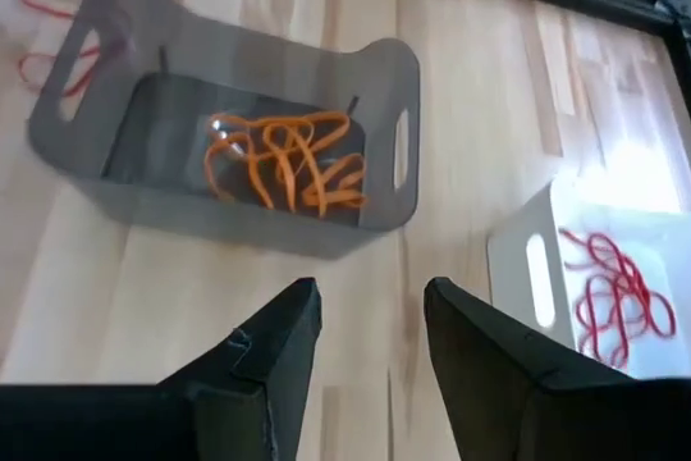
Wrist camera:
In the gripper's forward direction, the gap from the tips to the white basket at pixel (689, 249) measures 22.1 cm.
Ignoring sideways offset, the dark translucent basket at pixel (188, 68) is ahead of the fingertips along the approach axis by 23.1 cm.
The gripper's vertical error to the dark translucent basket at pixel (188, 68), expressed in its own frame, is 5.8 cm up.
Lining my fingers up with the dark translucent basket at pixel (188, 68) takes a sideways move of 12.2 cm to the left.
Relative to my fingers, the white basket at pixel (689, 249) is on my right.
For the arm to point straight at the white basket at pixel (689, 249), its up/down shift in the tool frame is 8.2 cm down.
